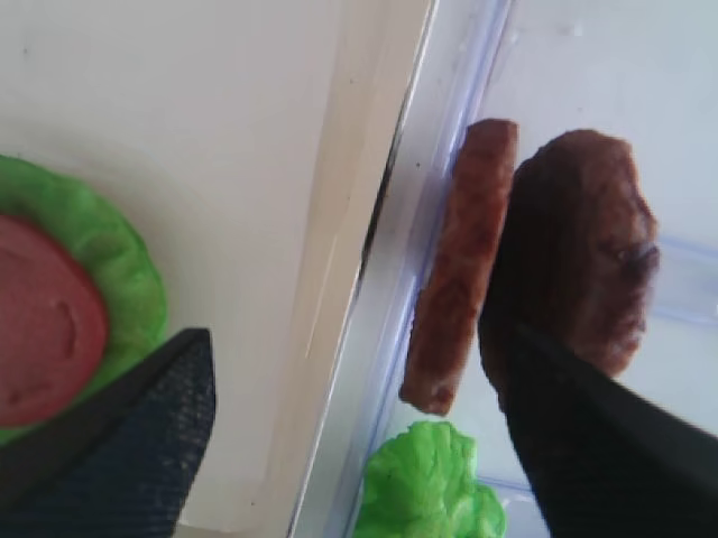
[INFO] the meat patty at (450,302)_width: 1.3 centimeters
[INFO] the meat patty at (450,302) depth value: 13.1 centimeters
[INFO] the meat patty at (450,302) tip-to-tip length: 8.0 centimeters
